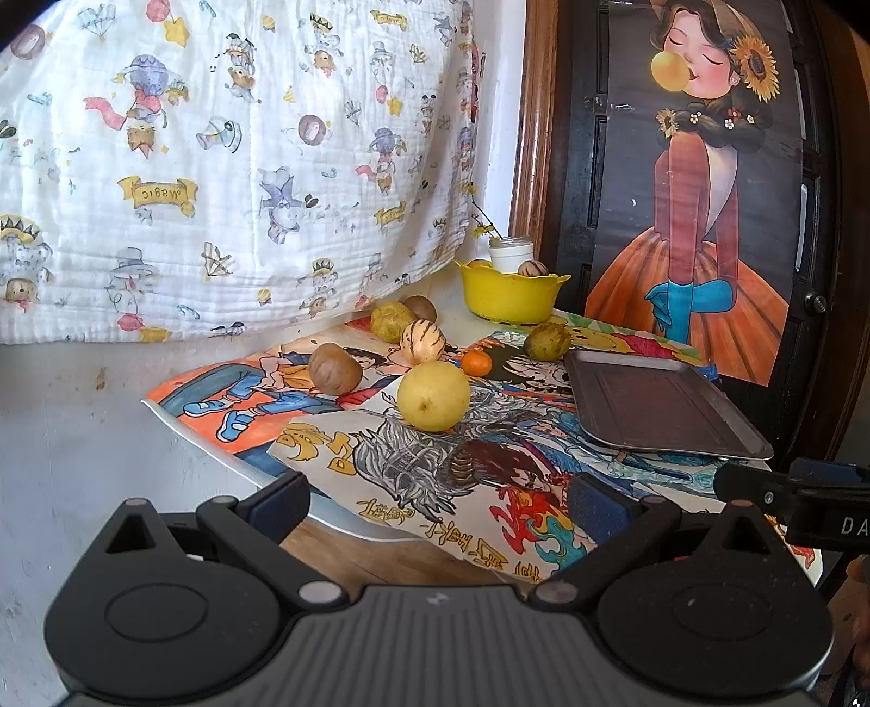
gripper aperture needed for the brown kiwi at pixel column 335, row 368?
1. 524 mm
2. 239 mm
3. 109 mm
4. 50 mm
4
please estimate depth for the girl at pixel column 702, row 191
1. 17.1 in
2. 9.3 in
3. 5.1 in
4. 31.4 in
4
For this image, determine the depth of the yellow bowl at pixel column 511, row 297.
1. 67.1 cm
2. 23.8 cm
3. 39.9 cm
1
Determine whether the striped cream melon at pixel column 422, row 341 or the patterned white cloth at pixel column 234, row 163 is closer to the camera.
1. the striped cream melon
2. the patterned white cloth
2
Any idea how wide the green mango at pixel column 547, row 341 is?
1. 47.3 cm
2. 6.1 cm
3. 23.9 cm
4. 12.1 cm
2
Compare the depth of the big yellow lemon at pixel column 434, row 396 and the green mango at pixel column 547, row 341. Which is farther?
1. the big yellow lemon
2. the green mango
2
